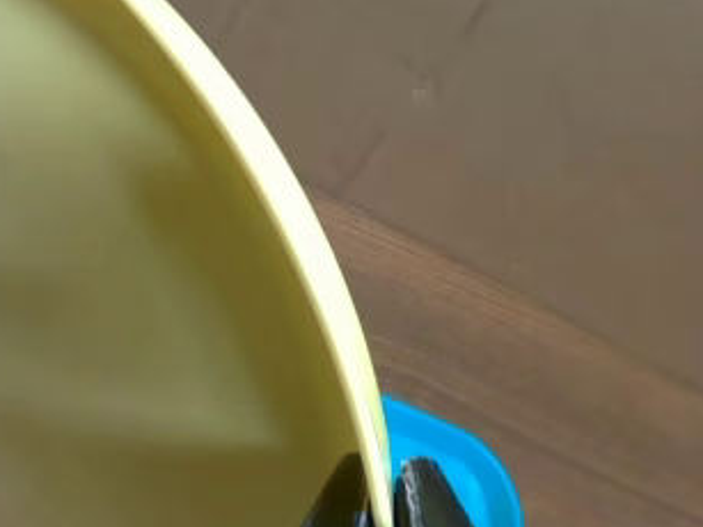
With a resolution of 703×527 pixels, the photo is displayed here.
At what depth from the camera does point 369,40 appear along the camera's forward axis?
54.1 cm

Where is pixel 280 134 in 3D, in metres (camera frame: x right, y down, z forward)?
(-0.057, -0.105, 0.598)

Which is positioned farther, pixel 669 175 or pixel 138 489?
pixel 669 175

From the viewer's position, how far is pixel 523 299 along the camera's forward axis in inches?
27.22

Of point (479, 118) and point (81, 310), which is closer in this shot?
point (81, 310)

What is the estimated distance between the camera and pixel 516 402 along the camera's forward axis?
23.27 inches

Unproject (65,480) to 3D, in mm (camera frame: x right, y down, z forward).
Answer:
(-53, 40, 143)

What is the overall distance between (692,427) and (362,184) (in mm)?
406

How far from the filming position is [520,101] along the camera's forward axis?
1.866ft

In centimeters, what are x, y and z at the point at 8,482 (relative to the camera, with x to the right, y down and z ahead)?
(-6.6, 4.2, 14.8)

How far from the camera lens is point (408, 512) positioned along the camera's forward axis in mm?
77

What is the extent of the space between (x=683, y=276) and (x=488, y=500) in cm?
31.7

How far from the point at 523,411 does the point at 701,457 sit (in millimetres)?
227

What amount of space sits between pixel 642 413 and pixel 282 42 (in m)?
0.462

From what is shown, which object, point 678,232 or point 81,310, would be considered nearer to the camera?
point 81,310

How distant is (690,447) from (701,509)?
70 mm

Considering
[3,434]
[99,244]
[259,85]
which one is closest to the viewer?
[99,244]

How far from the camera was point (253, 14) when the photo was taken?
0.534 metres

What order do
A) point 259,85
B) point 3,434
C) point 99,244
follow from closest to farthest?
point 99,244
point 3,434
point 259,85

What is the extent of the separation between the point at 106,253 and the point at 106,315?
11 millimetres

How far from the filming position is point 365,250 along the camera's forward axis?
605 millimetres

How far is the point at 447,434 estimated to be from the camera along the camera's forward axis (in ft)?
1.659

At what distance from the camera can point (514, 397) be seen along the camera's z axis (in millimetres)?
591
